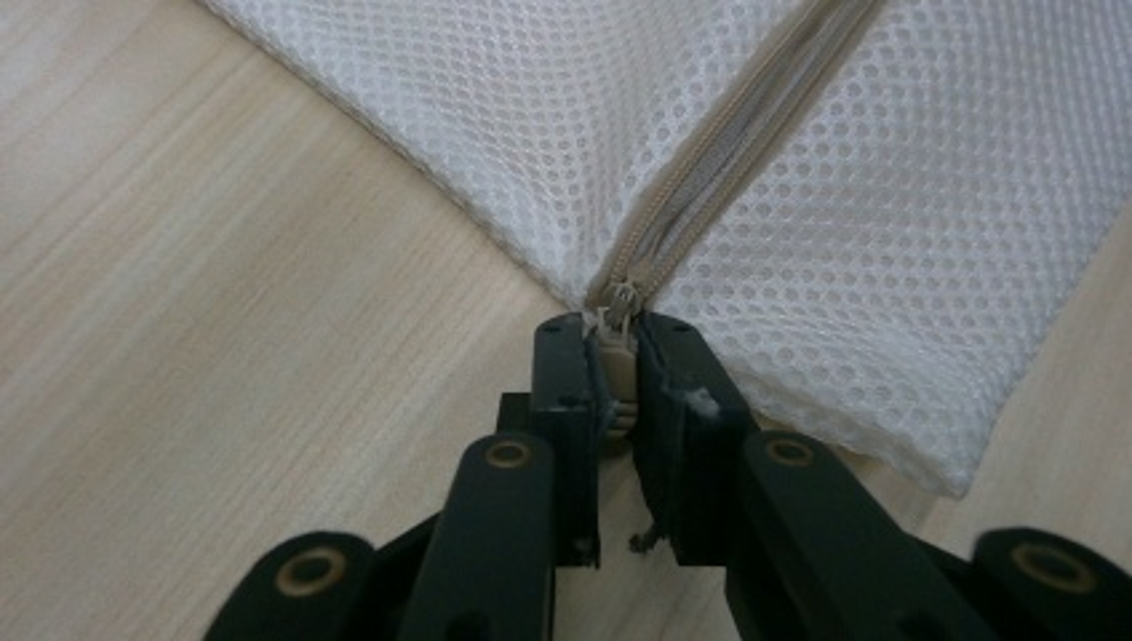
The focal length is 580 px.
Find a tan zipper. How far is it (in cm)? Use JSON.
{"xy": [730, 148], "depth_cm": 10.1}
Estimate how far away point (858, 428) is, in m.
0.099
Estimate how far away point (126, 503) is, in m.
0.116
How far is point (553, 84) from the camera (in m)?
0.127
